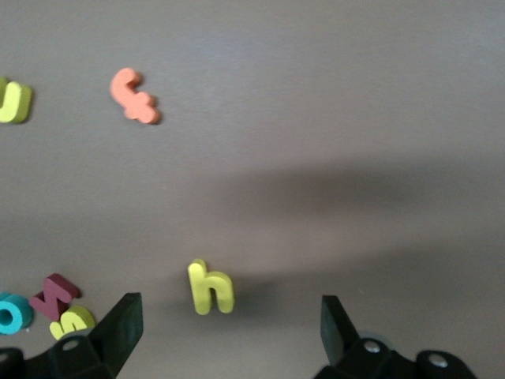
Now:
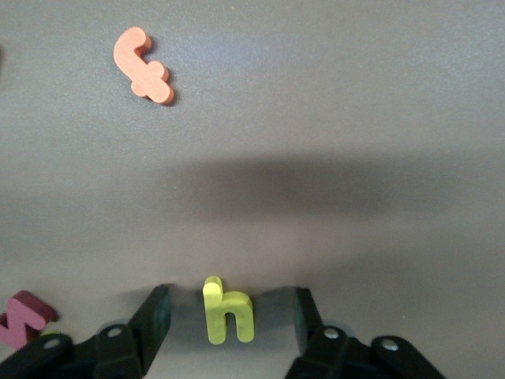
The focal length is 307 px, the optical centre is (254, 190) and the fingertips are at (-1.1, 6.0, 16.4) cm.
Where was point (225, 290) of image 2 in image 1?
[209, 270]
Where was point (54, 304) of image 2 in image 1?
[78, 284]
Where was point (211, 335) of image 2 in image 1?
[198, 306]
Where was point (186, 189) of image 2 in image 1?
[173, 189]
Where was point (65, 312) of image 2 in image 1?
[86, 290]
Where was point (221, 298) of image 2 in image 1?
[203, 276]
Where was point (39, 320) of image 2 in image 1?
[67, 296]
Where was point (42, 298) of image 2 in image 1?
[69, 279]
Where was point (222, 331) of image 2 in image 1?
[207, 303]
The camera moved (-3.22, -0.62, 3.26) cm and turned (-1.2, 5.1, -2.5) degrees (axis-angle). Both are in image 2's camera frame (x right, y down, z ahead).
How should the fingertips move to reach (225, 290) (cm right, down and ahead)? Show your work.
Match in image 1: (209, 270)
Lens distortion: small
Corrected for the turn = (209, 270) rotated by (1.2, -5.1, 2.5) degrees = (178, 262)
Parallax in x = 178 - 225 = -47 px
Pixels from centre = 178 - 254 = -76 px
Depth = (focal length * move right - pixels from centre * move ahead) / parallax = (307 * (-3.22) - (-76) * 3.26) / (-47) = (-988.54 - (-247.76)) / (-47) = -740.78 / (-47) = 15.8 cm
Right of the camera = (x - centre x) * depth / focal length = (225 - 254) * 15.8 / 307 = -1.5 cm
Down from the camera = (y - centre y) * depth / focal length = (290 - 190) * 15.8 / 307 = 5.1 cm
From the fingertips = (right, down, depth) - fingertips = (-1.5, 5.1, 15.8) - (-1.1, 6.0, 16.4) = (-0.4, -0.9, -0.6) cm
Between the fingers? yes
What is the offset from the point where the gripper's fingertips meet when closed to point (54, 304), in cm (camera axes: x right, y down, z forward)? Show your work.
Match in image 1: (78, 284)
Lens distortion: small
Corrected for the turn = (78, 284) rotated by (1.2, -5.1, 2.5) degrees = (37, 274)
Parallax in y = 274 - 304 = -30 px
Pixels from centre = 274 - 190 = 84 px
Depth = (focal length * move down - pixels from centre * move ahead) / parallax = (307 * (-0.62) - 84 * 3.26) / (-30) = (-190.34 - 273.84) / (-30) = -464.18 / (-30) = 15.5 cm
Right of the camera = (x - centre x) * depth / focal length = (54 - 254) * 15.5 / 307 = -10.1 cm
Down from the camera = (y - centre y) * depth / focal length = (304 - 190) * 15.5 / 307 = 5.8 cm
From the fingertips = (right, down, depth) - fingertips = (-10.1, 5.8, 15.5) - (-1.1, 6.0, 16.4) = (-9.0, -0.2, -0.9) cm
Between the fingers? no
